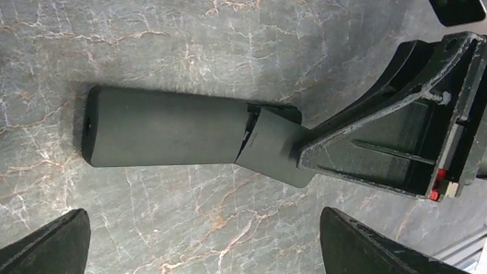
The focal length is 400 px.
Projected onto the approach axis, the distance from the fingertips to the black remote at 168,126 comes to 0.06 meters.
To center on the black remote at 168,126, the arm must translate left.
